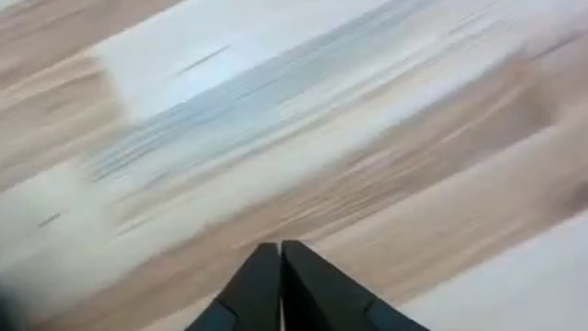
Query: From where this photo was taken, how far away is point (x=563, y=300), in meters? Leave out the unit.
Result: 0.236
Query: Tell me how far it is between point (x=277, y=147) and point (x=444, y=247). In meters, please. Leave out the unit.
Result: 0.093
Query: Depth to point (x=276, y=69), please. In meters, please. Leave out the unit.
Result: 0.224
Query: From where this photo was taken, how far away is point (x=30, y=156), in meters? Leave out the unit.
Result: 0.207
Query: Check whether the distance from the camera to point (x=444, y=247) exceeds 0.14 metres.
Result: Yes
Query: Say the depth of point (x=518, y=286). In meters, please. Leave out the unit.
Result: 0.233
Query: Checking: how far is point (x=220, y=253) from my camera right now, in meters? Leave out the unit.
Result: 0.216
